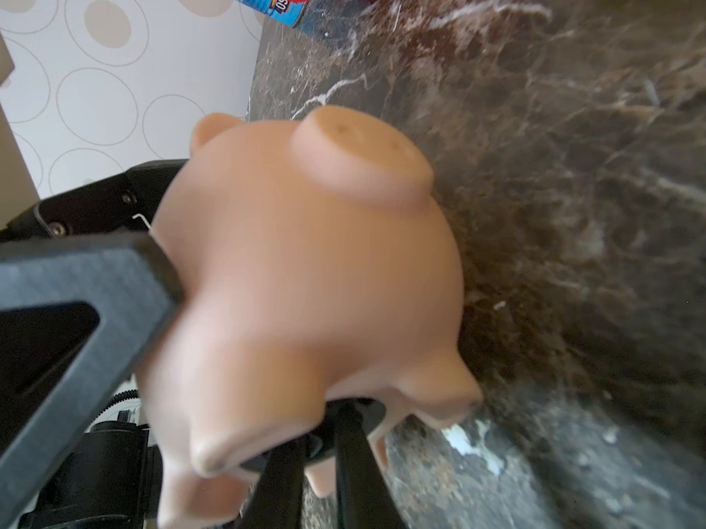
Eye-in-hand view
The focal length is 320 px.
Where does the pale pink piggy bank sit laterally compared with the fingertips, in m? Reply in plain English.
0.005 m left, more or less.
